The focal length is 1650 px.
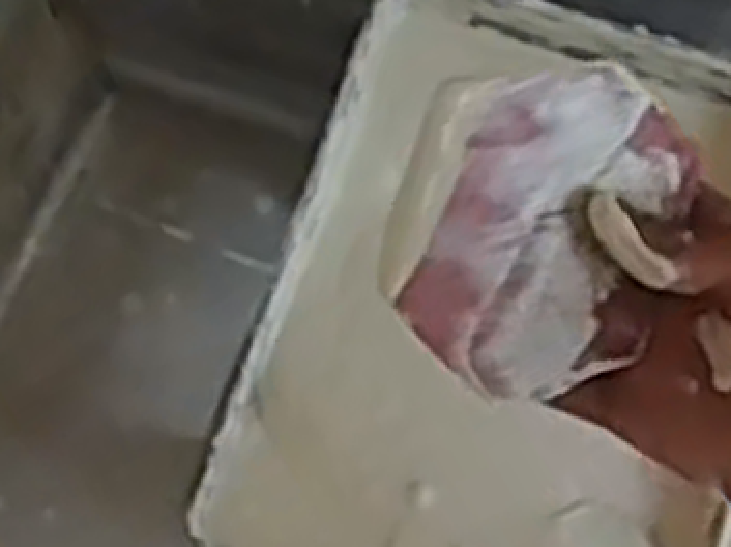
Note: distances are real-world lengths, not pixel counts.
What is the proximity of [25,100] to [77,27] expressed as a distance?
69mm

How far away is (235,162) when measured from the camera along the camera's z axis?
1.423 metres

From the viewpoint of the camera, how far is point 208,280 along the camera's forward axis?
55.78 inches

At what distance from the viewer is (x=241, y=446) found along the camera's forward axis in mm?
898

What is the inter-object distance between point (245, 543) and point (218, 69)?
0.491 metres

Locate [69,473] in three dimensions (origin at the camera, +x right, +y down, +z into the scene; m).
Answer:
(-0.243, 0.164, 1.361)

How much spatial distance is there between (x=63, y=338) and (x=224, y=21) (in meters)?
0.338

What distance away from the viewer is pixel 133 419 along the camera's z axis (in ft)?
4.534

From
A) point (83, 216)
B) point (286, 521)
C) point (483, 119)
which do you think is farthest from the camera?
point (83, 216)

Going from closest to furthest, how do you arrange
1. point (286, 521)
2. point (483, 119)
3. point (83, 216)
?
1. point (483, 119)
2. point (286, 521)
3. point (83, 216)

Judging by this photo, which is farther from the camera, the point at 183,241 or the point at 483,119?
the point at 183,241

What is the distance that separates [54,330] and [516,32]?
1.921 feet

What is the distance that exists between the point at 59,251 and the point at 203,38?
10.53 inches

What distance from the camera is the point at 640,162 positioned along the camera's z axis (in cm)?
49.2

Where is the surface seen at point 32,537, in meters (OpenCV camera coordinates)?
(-0.269, 0.212, 1.338)

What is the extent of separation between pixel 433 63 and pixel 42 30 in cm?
39.3

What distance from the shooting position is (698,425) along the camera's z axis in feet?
1.609

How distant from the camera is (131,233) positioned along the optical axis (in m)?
1.408

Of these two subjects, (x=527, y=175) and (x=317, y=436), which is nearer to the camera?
(x=527, y=175)

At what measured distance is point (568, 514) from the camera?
2.904ft

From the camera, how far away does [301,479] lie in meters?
0.895

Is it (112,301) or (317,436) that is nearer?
(317,436)

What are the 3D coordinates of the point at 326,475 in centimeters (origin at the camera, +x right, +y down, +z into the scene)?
(-2.1, 10.9, 89.5)
